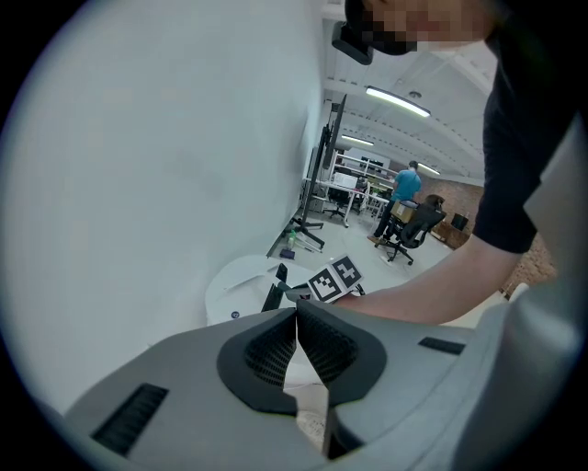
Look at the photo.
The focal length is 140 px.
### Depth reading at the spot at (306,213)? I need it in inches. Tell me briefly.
Close to 71.5 inches.

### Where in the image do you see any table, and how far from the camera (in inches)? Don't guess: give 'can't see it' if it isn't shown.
(234,281), 17.0 inches

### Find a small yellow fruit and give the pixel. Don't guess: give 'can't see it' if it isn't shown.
can't see it

